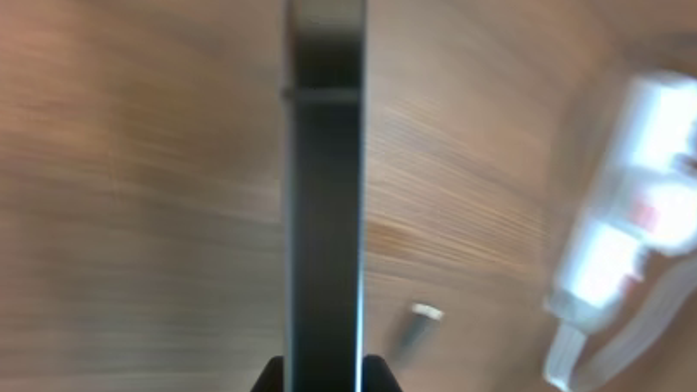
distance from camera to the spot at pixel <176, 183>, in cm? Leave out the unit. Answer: 20
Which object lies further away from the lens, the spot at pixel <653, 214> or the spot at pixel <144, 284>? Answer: spot at pixel <653, 214>
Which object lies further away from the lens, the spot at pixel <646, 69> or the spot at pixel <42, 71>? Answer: spot at pixel <646, 69>
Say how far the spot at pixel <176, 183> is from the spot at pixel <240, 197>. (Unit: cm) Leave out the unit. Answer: 3
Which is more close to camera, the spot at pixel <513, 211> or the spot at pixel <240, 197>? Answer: spot at pixel <240, 197>
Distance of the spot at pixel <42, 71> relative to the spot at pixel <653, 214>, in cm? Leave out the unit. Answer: 36
